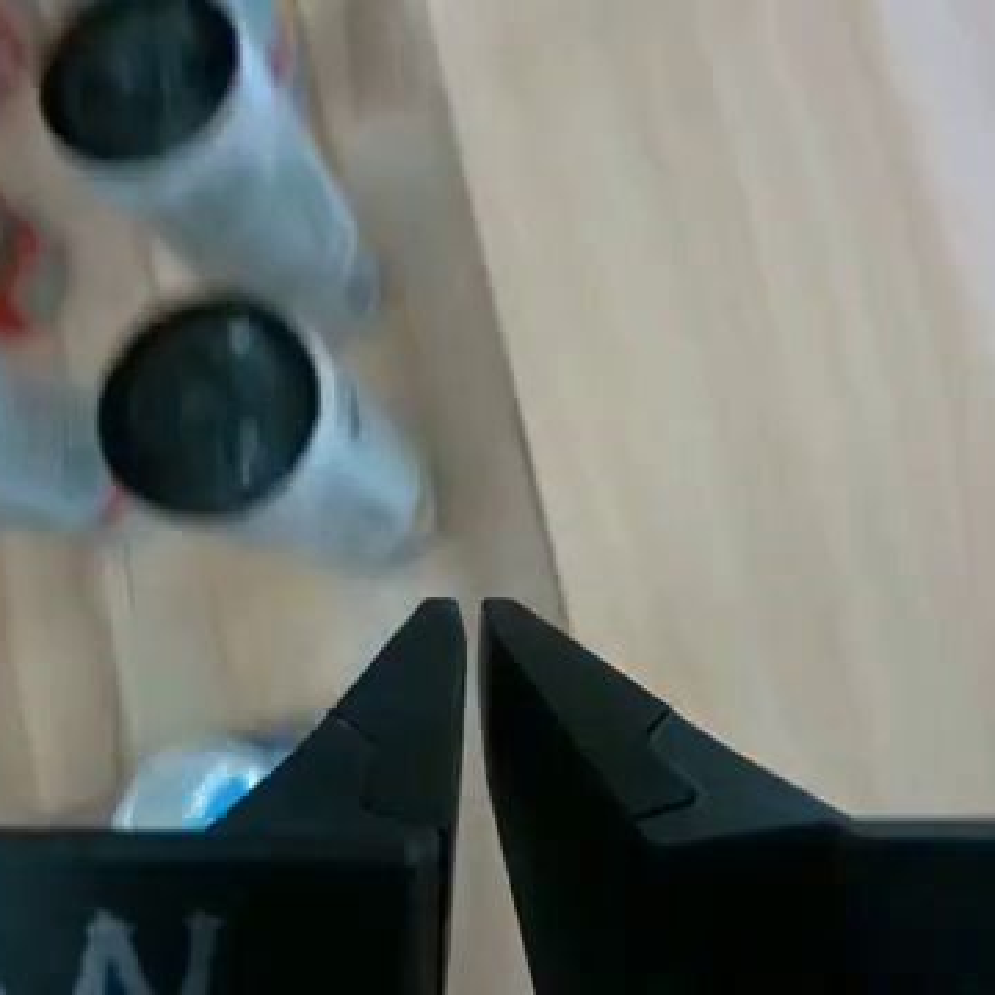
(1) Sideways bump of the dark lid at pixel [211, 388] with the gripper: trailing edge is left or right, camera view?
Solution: right
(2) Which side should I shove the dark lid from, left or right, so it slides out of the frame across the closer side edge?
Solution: right
